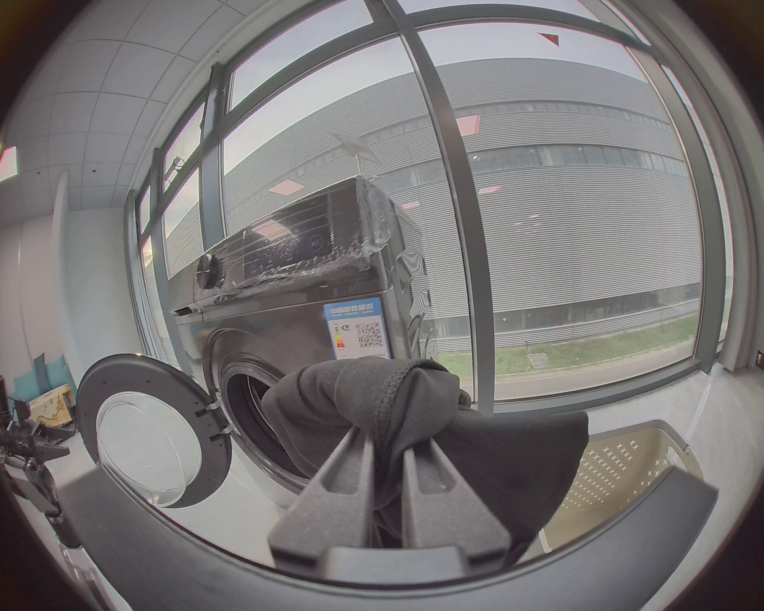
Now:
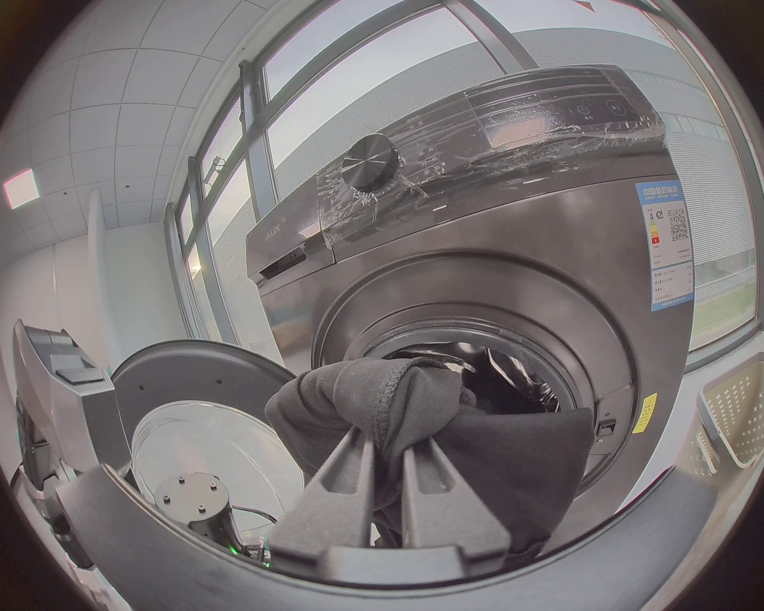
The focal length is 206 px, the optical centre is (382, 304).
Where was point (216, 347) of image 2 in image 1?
[145, 359]
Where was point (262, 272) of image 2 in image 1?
[175, 311]
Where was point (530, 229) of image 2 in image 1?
[266, 328]
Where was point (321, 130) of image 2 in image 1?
[265, 150]
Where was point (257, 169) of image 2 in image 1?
[207, 179]
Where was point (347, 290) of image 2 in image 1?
[211, 337]
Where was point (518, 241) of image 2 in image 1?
[263, 333]
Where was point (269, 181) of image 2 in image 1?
[217, 188]
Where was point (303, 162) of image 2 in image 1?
[246, 179]
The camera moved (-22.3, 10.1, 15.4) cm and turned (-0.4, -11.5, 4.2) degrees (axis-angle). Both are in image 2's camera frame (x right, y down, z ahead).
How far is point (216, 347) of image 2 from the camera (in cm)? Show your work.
Same point in image 1: (145, 359)
Lens distortion: too large to triangulate
Estimated depth ≈ 24.4 cm
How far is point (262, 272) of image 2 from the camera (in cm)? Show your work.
Same point in image 1: (175, 311)
Lens distortion: too large to triangulate
Estimated depth ≈ 31.5 cm
